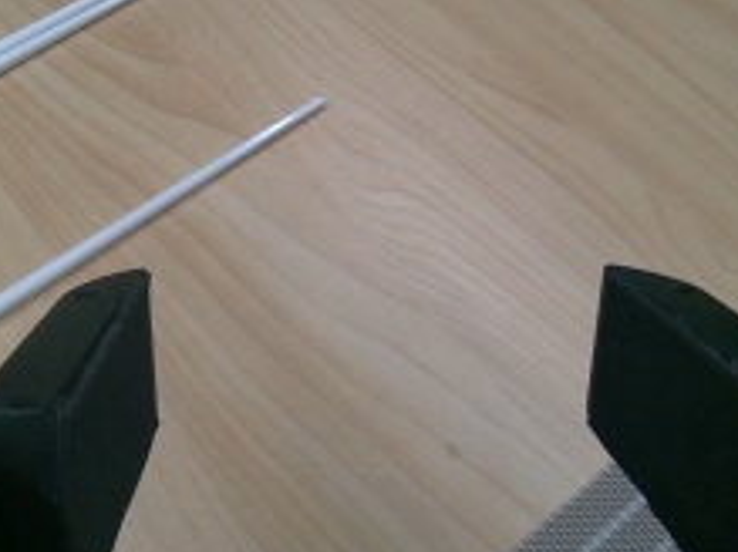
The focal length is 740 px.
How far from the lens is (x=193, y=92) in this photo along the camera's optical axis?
0.911 ft

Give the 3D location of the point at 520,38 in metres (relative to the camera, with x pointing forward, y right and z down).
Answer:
(0.304, 0.061, -0.097)

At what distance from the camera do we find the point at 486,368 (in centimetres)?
23.5

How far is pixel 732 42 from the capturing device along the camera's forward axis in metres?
0.31

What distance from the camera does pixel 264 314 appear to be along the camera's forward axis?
0.24m

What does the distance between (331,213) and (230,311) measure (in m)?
0.05

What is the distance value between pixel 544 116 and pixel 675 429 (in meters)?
0.22

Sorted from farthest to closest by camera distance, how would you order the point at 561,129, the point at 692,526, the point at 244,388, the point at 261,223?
1. the point at 561,129
2. the point at 261,223
3. the point at 244,388
4. the point at 692,526

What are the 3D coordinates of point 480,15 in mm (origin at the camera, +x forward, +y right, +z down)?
(308, 46, -109)

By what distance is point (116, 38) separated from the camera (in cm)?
28.8

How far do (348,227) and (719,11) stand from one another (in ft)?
0.63

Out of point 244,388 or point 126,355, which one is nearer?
point 126,355

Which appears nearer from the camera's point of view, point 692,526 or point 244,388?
point 692,526

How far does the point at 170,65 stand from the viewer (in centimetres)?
28.3

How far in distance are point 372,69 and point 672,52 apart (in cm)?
12.3

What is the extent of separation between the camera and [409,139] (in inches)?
10.85

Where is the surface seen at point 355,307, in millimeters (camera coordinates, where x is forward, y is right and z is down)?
(241, -5, 10)

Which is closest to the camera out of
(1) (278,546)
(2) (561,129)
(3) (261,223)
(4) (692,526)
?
(4) (692,526)

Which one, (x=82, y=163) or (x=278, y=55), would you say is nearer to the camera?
(x=82, y=163)

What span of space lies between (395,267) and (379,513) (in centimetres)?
8.1

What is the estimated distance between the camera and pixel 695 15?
1.043 feet

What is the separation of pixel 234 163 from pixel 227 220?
0.02m

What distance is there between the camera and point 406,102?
0.930ft
